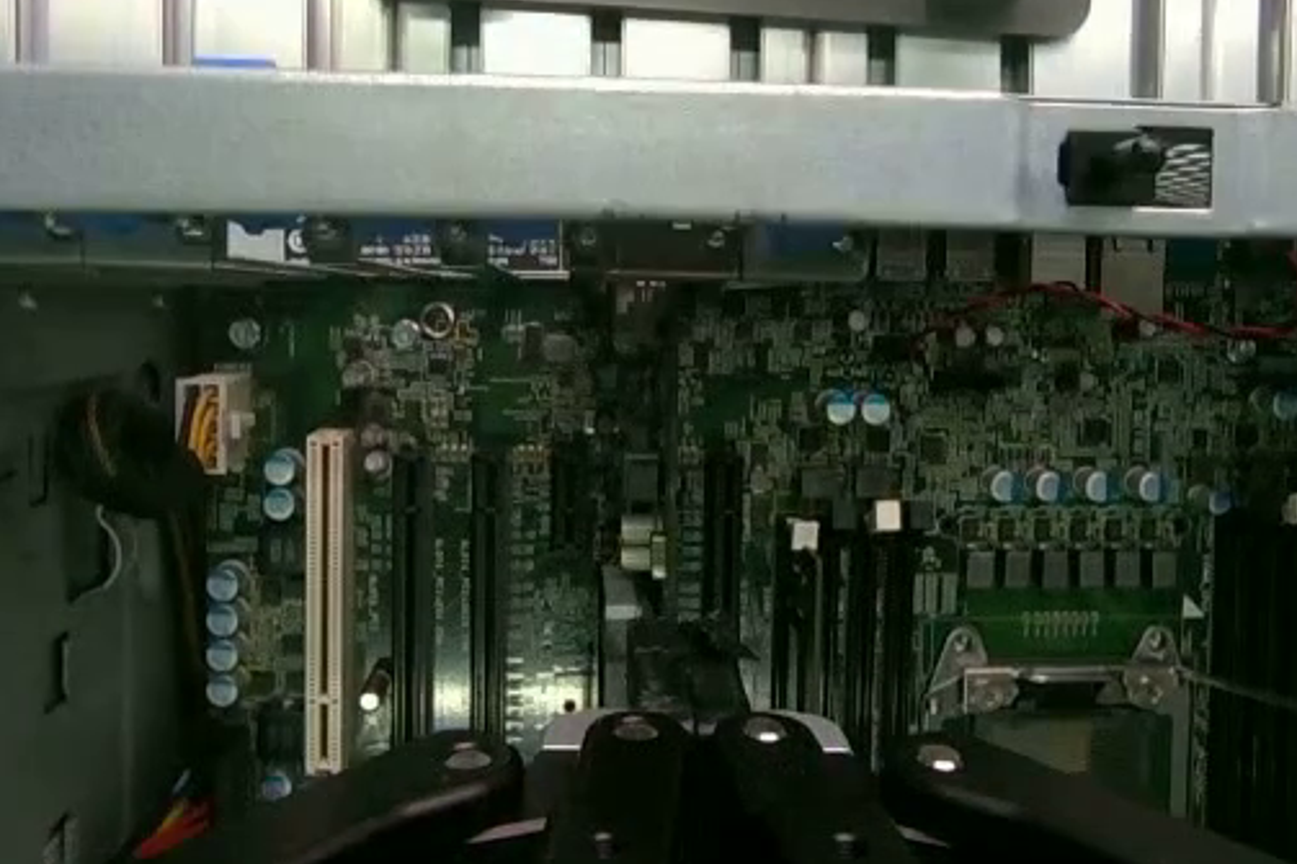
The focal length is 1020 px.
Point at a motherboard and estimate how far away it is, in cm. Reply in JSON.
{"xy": [932, 491], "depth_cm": 27.5}
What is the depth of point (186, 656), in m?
0.26
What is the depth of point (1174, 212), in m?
0.12
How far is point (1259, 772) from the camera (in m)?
0.28
